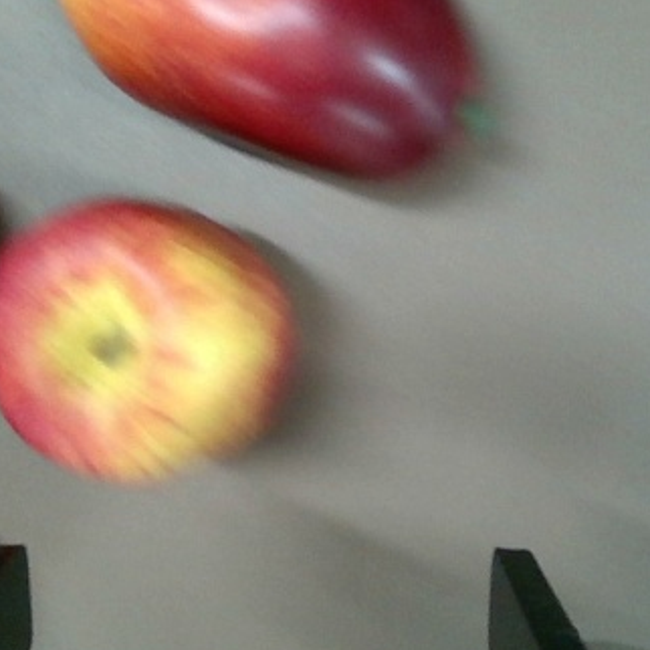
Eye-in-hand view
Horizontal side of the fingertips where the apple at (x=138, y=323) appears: left
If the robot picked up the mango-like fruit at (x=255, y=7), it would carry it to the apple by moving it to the left in the frame.
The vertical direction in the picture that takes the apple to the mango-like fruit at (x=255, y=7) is up.
